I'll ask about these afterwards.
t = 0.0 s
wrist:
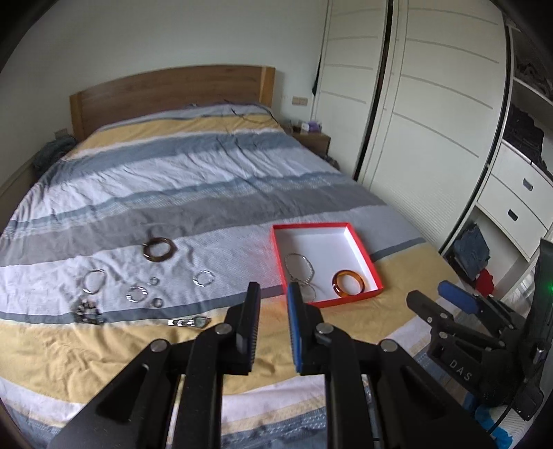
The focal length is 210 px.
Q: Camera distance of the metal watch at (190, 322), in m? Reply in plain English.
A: Looks like 0.330 metres.
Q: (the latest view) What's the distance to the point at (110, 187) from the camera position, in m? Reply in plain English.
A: Somewhere near 0.624 metres.
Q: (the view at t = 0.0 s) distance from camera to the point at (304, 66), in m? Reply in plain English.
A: Estimated at 1.565 metres.
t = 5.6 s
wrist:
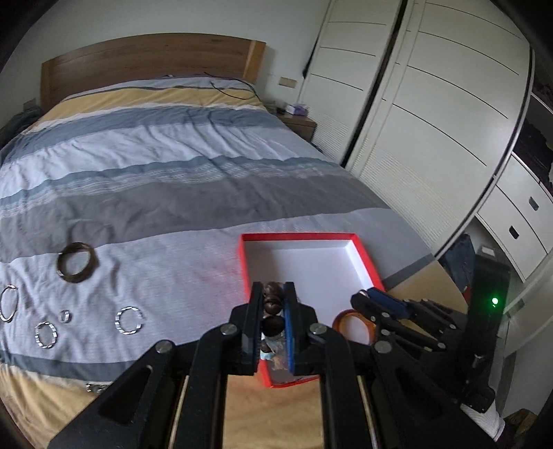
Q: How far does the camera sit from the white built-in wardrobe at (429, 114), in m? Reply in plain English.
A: 0.786 metres or so.
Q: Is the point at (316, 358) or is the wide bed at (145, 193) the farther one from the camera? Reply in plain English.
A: I'd go with the wide bed at (145, 193).
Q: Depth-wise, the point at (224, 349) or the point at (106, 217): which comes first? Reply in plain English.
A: Pretty sure it's the point at (224, 349).
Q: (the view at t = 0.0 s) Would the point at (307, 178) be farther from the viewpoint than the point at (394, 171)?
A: Nope.
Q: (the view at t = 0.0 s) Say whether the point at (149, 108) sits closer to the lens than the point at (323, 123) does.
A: Yep.
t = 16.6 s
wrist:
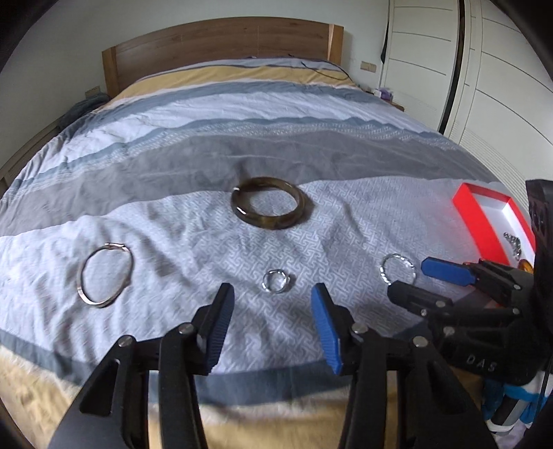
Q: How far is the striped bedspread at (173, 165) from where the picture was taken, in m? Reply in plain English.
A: 0.256 metres from the camera.
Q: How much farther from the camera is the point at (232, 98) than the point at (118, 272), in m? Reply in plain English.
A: By about 0.402 metres.
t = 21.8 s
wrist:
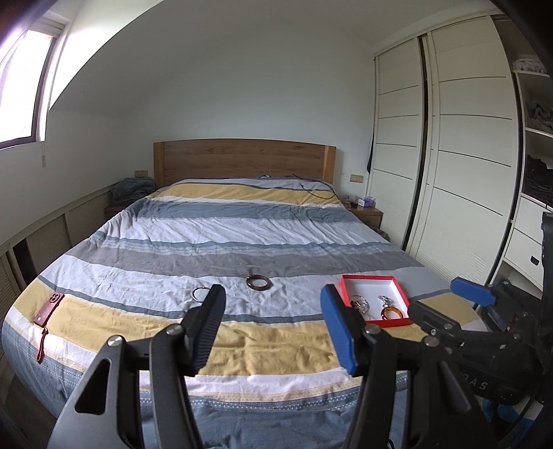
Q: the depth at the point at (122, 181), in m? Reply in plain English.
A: It's roughly 1.739 metres from the lens.
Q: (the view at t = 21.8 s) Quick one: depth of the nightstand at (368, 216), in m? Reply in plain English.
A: Somewhere near 1.974 metres.
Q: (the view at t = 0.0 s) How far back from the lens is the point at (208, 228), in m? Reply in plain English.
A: I'd estimate 0.511 metres.
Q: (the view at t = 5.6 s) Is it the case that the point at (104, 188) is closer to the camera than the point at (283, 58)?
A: Yep.
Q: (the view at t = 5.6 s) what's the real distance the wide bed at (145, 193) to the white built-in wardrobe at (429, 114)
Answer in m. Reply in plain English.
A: They're about 1.305 metres apart.
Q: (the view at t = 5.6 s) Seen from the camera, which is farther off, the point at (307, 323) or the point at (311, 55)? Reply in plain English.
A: It would be the point at (311, 55).
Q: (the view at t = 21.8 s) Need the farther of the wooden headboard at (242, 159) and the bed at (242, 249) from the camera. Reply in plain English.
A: It's the wooden headboard.
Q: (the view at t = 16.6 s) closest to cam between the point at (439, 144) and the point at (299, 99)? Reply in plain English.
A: The point at (439, 144) is nearer.
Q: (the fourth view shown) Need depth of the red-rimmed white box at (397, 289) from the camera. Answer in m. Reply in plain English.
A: The depth is 0.607 metres.
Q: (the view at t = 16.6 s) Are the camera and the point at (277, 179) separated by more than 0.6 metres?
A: Nope.
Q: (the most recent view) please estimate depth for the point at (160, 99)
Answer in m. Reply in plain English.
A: It's about 1.617 metres away.
